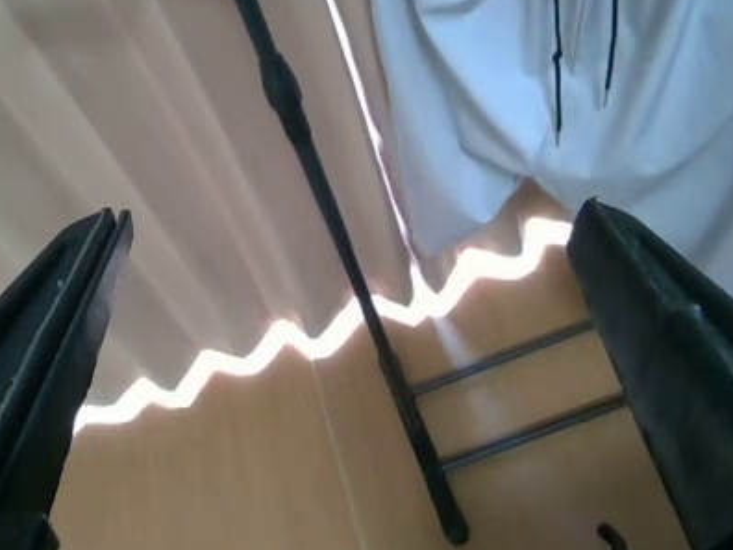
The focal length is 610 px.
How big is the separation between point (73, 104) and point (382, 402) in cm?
82.4

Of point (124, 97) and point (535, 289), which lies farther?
point (535, 289)

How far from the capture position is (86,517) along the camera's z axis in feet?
4.04

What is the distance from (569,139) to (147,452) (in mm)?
1079

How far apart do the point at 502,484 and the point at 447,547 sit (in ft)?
0.52

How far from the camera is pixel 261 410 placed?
1313 mm

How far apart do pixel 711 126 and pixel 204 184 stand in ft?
2.42

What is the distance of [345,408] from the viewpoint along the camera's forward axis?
1282 millimetres

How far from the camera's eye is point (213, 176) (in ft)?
3.31

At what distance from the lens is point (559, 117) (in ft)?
2.33

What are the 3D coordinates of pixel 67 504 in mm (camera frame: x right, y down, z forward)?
(-653, 503, 1256)

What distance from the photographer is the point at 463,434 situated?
4.034 feet

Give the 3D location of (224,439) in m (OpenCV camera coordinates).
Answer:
(-0.308, 0.358, 1.284)

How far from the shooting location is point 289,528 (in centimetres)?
115.2

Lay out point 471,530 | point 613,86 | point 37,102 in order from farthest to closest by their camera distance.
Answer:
1. point 471,530
2. point 37,102
3. point 613,86

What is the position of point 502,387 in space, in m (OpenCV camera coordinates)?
(0.275, 0.231, 1.267)

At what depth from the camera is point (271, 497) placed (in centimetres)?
119.5

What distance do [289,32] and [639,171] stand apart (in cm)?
51.0

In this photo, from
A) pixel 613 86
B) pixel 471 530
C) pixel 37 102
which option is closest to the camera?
pixel 613 86

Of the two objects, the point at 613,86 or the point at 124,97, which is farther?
the point at 124,97

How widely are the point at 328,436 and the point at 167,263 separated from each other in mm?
484

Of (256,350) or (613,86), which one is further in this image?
(256,350)

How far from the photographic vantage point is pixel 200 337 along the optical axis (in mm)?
1321
